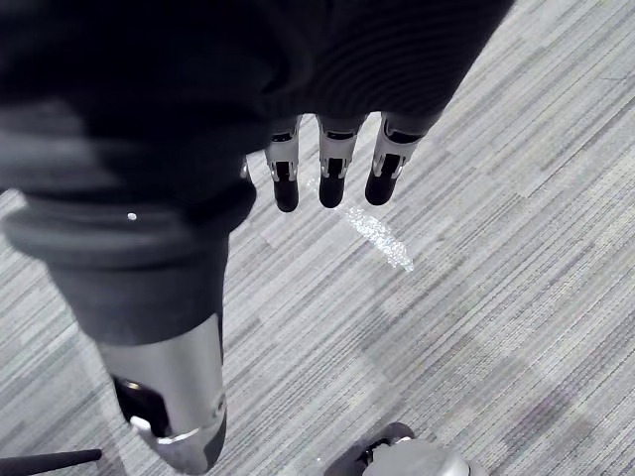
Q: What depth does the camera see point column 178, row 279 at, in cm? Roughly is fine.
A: Point column 178, row 279 sits about 6cm away.
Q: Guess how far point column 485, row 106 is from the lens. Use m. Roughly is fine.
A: I'd estimate 0.70m.
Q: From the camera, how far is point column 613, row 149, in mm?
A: Roughly 567mm from the viewpoint.
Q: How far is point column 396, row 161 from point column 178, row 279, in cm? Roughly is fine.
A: Approximately 11cm.
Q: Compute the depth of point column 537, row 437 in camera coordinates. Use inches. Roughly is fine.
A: Somewhere near 18in.
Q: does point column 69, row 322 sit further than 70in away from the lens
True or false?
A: False
